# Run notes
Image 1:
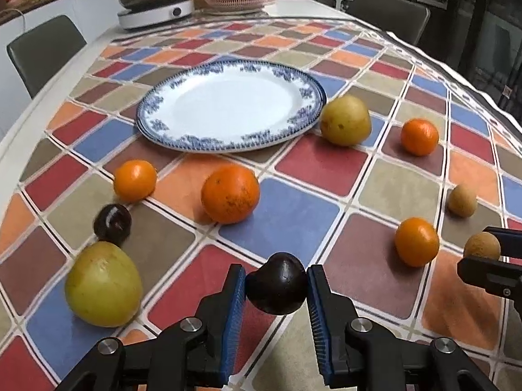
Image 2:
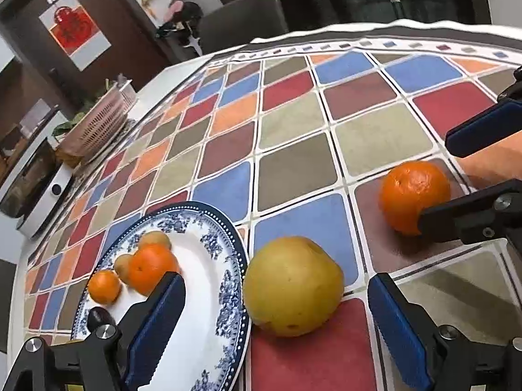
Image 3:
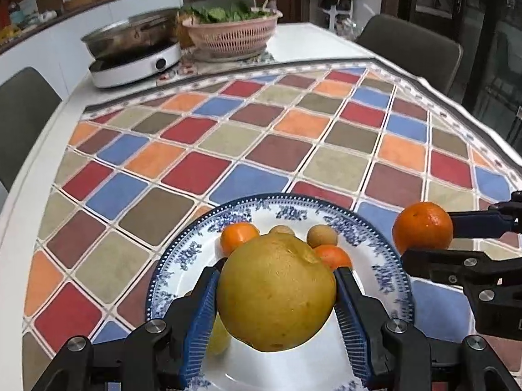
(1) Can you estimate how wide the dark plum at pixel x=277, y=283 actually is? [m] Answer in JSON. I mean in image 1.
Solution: {"result_m": 0.027}
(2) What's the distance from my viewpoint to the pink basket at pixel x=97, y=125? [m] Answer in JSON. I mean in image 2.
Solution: {"result_m": 0.560}
